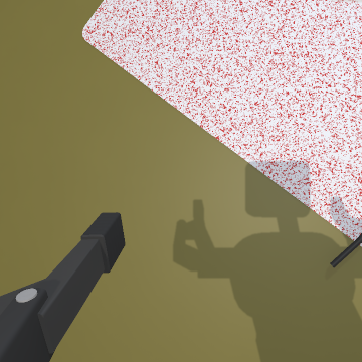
Question: Estimate the distance that separates the spot at (x=17, y=19) and the spot at (x=284, y=5). In cm, please. Format: JSON
Answer: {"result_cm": 30.4}

Question: What is the Euclidean distance between the spot at (x=23, y=204) and the spot at (x=151, y=56) (cm)? Format: JSON
Answer: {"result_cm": 21.4}

Question: Which is closest to the camera between the spot at (x=298, y=161) and the spot at (x=23, y=204)? Format: JSON
Answer: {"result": "spot at (x=298, y=161)"}

Question: what is distance of the spot at (x=17, y=19) to the camera
In cm, please. Format: JSON
Answer: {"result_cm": 39.4}

Question: What is the distance between the camera and the spot at (x=275, y=186) (cm)? Format: JSON
Answer: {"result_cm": 29.7}

Question: Tell me: the spot at (x=151, y=56) or the spot at (x=359, y=35), which is nearer the camera? Format: JSON
Answer: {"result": "spot at (x=359, y=35)"}

Question: Tell me the distance from the camera to the spot at (x=284, y=5). In cm, please. Format: JSON
Answer: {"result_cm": 30.5}

